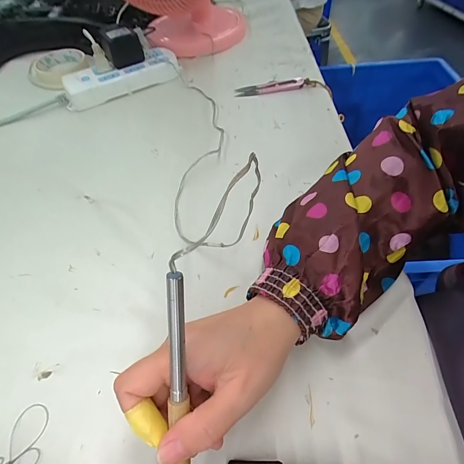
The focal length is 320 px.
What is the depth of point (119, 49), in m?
0.49
